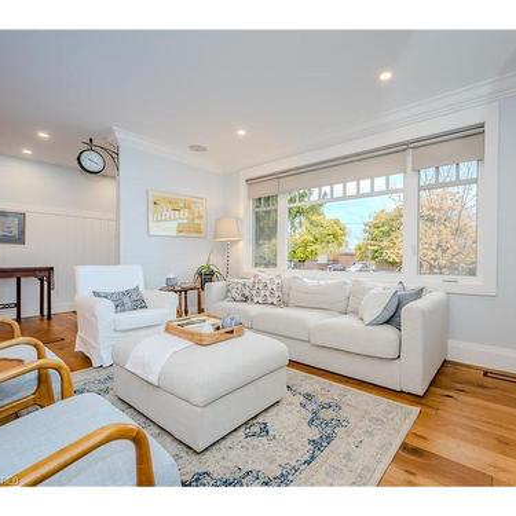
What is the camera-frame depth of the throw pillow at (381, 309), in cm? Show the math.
Edge pixels: (360, 307), (396, 306)
Real span across the view ≈ 29.4 cm
Span in the image = √((396 − 360)² + (307 − 306)²) = 36 px
Focal length ≈ 290 px
Distance from the camera = focal length × real span / span in the image = 290 × 29.4 / 36 = 236.8 cm
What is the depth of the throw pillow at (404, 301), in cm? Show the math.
Edge pixels: (421, 287), (394, 327)
Real span across the view ≈ 39.3 cm
Span in the image = √((421 − 394)² + (327 − 287)²) = 48 px
Distance from the camera = focal length × real span / span in the image = 290 × 39.3 / 48 = 237.4 cm
